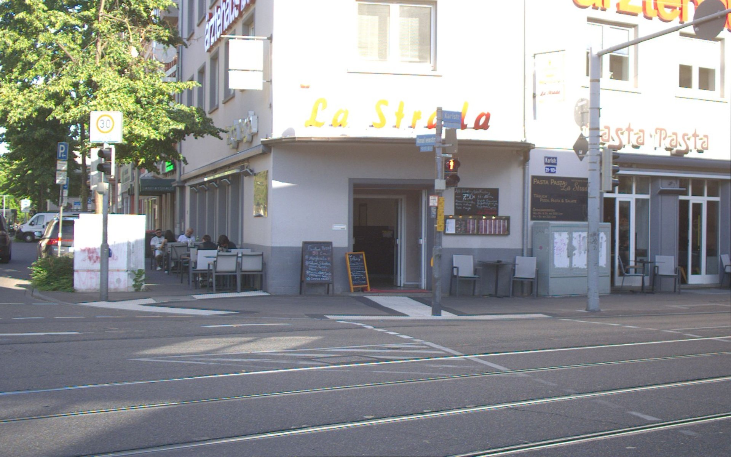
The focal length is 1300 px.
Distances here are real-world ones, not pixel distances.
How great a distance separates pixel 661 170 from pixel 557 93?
4.31 metres

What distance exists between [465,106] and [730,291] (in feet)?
30.2

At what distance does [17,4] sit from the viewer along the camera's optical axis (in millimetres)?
29334

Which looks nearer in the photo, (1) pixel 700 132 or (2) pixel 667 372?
(2) pixel 667 372

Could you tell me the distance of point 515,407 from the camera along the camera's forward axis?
10.7 meters

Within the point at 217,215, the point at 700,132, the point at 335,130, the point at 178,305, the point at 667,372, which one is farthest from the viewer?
the point at 217,215

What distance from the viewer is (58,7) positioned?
101 ft

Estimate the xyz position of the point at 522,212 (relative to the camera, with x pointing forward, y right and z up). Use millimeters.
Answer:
(28429, 3478, 252)

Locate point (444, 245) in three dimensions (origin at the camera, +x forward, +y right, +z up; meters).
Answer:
(28.05, 1.76, -0.45)

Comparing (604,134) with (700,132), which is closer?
(604,134)

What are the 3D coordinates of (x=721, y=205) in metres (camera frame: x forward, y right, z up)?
(33.45, 9.19, 0.46)

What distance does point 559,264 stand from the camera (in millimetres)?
28378

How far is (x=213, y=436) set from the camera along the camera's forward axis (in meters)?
9.07

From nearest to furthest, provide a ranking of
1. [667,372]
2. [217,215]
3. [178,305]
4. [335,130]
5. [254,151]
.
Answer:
[667,372] < [178,305] < [335,130] < [254,151] < [217,215]

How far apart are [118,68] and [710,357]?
18253 millimetres

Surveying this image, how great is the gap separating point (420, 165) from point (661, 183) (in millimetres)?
6925

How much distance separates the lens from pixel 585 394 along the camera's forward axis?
37.9 feet

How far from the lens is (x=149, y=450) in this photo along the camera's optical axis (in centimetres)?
844

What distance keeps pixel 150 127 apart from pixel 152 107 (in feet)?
3.94

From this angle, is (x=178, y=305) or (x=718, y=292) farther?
(x=718, y=292)

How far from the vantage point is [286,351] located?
15188mm

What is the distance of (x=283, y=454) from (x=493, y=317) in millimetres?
15166

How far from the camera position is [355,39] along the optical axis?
90.4 feet
